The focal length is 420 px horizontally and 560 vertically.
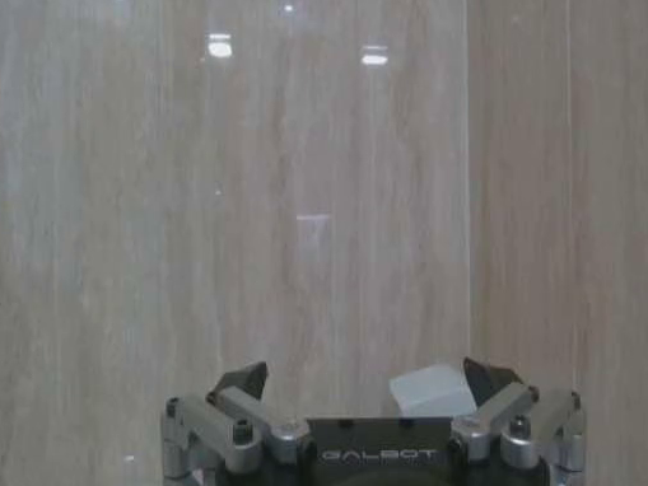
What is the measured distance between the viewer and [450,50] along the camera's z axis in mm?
642

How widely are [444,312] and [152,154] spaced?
0.469 metres

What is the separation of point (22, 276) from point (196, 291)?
0.235 m

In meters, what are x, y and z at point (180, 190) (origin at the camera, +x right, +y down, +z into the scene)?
(-0.208, -0.057, 0.616)

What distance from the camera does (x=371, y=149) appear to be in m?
0.634

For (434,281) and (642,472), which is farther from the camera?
(434,281)

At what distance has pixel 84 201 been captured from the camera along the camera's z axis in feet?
1.991

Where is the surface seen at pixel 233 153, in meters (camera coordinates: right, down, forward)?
(-0.133, -0.099, 0.622)

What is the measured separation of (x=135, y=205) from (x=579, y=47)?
57.3 cm

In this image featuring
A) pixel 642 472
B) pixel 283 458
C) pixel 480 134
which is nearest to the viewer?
pixel 283 458

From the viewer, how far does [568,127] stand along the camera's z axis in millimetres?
402

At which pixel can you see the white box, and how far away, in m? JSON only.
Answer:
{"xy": [430, 387], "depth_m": 0.534}

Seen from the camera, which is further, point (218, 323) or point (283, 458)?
point (218, 323)

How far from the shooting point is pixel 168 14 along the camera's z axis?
0.617 meters

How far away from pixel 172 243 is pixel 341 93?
30.0 cm

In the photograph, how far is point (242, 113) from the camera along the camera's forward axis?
2.045 ft

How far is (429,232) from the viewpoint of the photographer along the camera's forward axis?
25.05 inches

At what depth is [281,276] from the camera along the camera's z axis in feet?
2.044
